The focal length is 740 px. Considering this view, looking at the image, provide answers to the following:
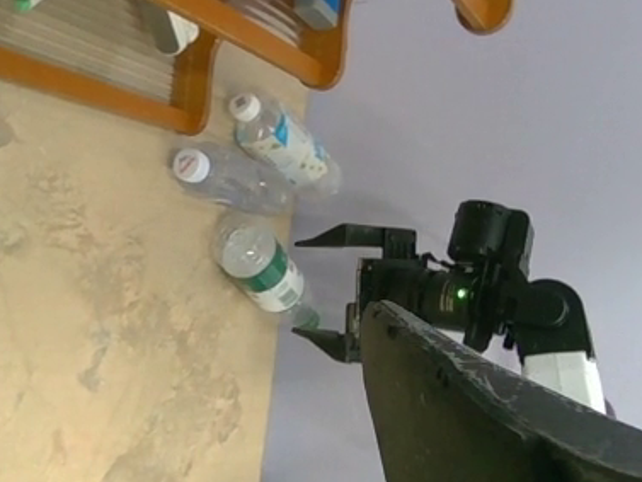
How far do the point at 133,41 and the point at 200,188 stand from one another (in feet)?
0.516

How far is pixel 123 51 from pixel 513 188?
0.496m

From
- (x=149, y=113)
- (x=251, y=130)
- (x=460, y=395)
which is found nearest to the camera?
(x=460, y=395)

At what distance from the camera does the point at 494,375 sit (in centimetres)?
10.9

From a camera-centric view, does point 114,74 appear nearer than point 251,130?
Yes

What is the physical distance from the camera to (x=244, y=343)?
2.874 feet

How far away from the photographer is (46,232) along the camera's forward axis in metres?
0.565

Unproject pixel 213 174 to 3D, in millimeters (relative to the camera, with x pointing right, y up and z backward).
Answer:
(-105, 65, -705)

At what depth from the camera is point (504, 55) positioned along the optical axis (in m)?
0.921

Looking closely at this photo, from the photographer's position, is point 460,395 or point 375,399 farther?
point 375,399

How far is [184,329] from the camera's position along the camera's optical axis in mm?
757

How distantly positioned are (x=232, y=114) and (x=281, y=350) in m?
0.339

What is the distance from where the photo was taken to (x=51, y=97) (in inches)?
21.89

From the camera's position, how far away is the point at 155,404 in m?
0.722

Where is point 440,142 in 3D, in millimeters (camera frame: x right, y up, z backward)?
(143, 124, -942)

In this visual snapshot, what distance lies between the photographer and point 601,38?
34.62 inches

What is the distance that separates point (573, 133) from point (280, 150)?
0.336 metres

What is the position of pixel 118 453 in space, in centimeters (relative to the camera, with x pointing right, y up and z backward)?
(-19.0, -19.9, -67.6)

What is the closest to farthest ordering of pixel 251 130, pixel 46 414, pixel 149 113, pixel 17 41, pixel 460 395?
pixel 460 395 < pixel 17 41 < pixel 46 414 < pixel 149 113 < pixel 251 130

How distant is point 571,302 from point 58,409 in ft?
1.428

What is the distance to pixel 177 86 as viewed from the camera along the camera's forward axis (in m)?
0.693

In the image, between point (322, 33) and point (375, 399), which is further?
point (322, 33)

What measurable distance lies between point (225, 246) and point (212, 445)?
226 mm
